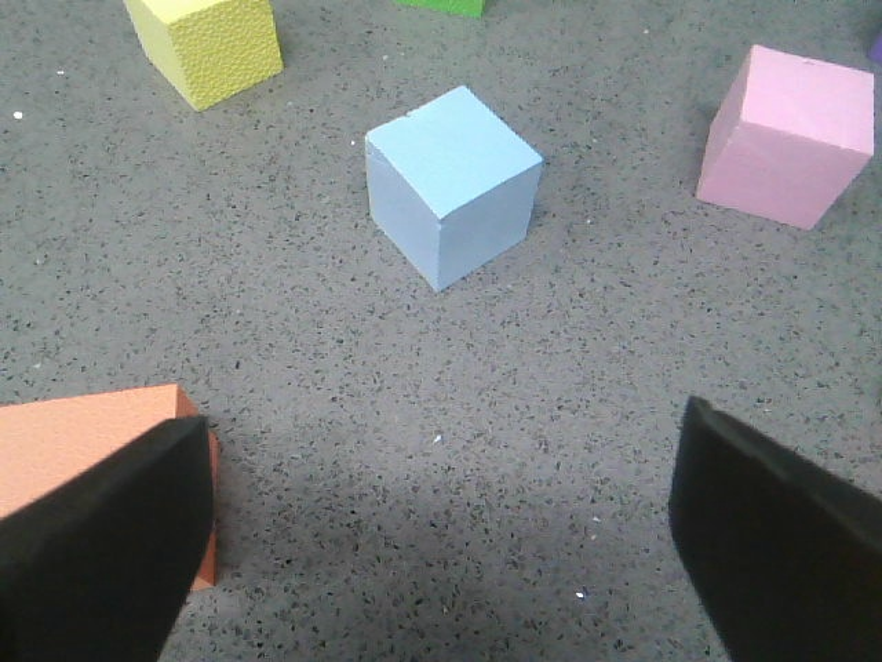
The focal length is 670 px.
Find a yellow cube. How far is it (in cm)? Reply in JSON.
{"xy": [212, 47], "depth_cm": 37.3}
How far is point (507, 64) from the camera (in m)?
0.430
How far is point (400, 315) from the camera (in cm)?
33.1
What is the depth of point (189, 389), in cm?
30.6
